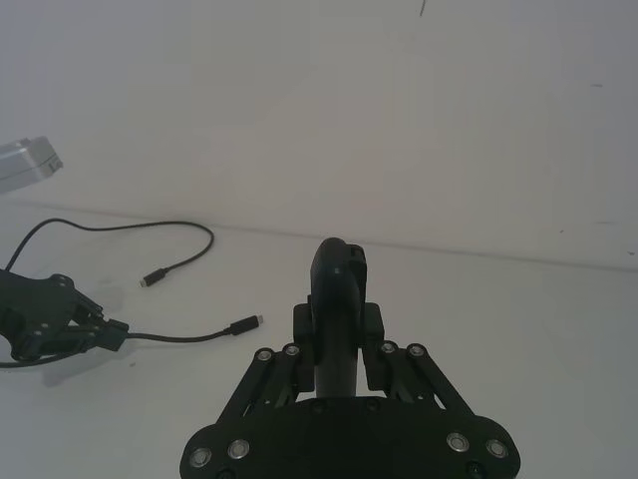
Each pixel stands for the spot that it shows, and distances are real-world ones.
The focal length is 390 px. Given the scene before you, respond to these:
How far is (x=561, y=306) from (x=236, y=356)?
41.3 cm

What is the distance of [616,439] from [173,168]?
0.640m

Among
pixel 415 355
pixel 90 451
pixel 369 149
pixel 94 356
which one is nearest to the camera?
pixel 415 355

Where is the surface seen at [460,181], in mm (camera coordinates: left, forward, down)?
(-201, 564, -84)

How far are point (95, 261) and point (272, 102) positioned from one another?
0.334 m

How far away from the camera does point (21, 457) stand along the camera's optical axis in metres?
0.311

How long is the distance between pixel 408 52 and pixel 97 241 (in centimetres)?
51.8

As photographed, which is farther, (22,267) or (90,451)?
(22,267)

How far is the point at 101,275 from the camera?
520mm

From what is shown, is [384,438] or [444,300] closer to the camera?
[384,438]

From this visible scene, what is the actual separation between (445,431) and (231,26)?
0.532 metres

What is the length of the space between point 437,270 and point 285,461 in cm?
49.8

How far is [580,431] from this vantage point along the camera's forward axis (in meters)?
0.352

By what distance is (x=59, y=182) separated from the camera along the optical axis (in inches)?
26.47

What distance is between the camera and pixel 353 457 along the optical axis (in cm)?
9.8

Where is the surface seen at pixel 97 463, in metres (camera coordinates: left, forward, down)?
(0.178, 0.309, 0.179)

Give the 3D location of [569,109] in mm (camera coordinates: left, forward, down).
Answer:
(-317, 494, -166)

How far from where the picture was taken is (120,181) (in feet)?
2.139

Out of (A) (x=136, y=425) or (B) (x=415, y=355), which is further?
(A) (x=136, y=425)

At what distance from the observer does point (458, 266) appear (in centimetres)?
57.6

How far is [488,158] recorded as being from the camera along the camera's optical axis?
541 mm

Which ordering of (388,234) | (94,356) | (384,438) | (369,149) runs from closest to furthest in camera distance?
1. (384,438)
2. (94,356)
3. (369,149)
4. (388,234)

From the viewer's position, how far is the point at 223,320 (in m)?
0.454
